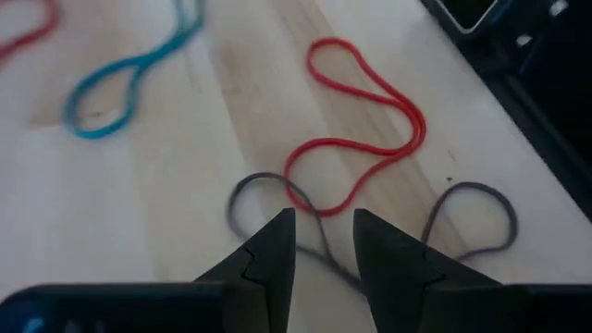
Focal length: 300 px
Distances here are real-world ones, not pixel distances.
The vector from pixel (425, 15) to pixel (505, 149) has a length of 10 cm.
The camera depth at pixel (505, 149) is 15 cm.
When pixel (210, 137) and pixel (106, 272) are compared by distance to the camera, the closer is pixel (106, 272).
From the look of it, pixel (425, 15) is 19 cm from the camera.
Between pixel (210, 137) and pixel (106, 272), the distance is 7 cm.
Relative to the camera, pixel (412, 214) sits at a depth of 13 cm.
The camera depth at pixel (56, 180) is 13 cm.
